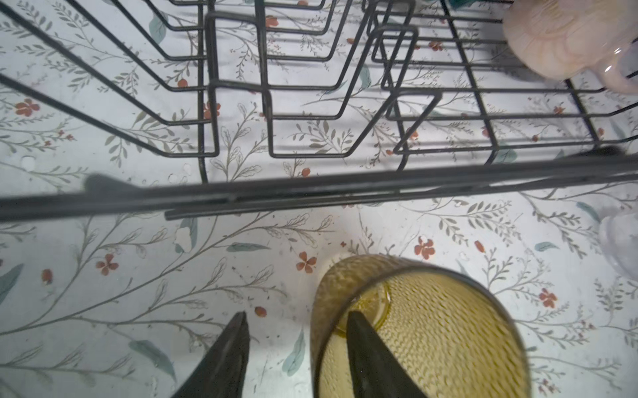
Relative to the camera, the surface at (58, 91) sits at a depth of 16cm.
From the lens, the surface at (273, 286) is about 14cm away.
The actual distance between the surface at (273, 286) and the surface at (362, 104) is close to 15cm.
